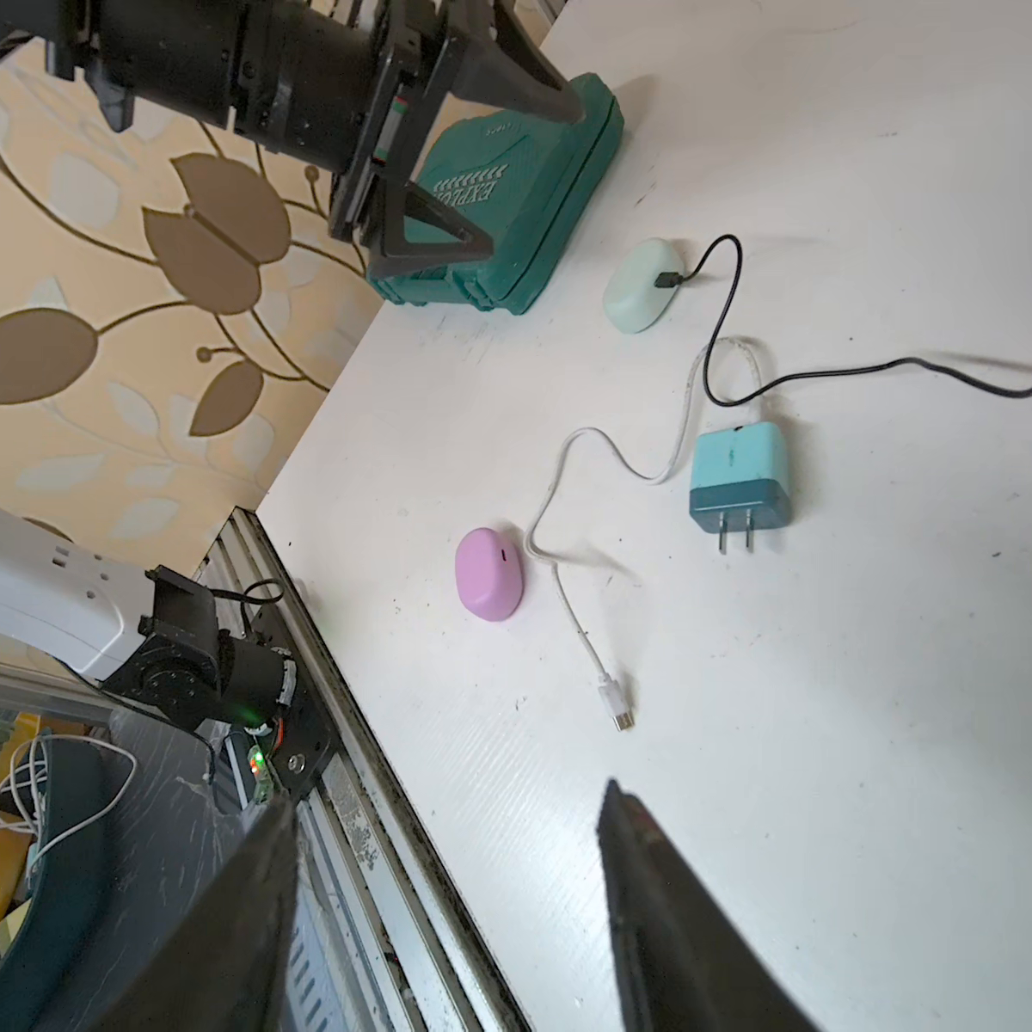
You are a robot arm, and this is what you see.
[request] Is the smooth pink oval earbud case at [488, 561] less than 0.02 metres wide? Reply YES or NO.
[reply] NO
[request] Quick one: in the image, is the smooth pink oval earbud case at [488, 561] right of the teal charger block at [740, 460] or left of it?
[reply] left
